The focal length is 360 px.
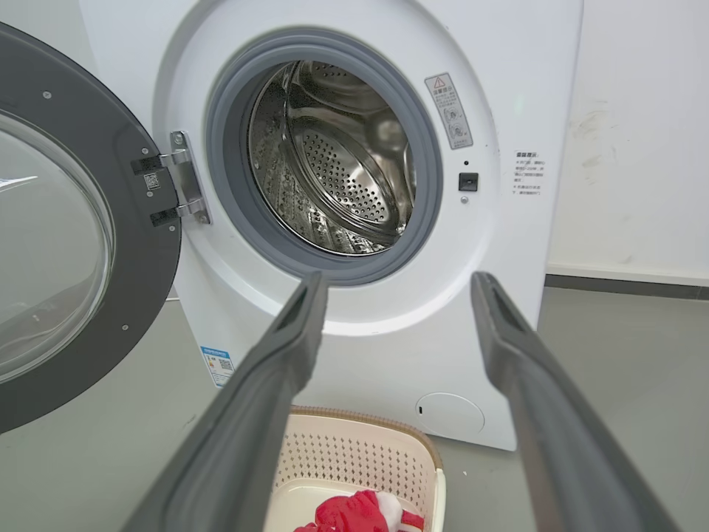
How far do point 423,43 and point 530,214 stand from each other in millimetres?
216

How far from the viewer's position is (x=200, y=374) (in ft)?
2.973

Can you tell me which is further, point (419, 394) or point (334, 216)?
point (334, 216)

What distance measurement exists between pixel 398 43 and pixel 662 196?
32.86 inches

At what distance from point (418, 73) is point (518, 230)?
20.8cm

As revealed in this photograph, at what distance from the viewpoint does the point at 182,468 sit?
6.2 centimetres

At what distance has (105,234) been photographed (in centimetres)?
49.2

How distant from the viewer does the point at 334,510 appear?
1.708 ft

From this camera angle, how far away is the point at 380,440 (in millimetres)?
550

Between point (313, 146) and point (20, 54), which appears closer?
point (20, 54)

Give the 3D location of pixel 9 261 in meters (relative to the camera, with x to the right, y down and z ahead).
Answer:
(-0.383, -0.005, 0.429)

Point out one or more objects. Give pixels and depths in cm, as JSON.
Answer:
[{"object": "machine", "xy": [513, 111], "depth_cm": 35.2}, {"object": "door", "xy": [70, 111], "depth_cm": 43.6}]

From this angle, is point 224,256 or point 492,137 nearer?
point 492,137

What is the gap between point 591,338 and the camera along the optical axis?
2.734 feet

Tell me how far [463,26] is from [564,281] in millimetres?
877

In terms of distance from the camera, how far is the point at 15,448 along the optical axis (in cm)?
77.6

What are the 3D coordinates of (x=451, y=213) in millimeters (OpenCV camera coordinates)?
(121, -66, 449)

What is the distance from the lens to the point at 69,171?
44.8cm
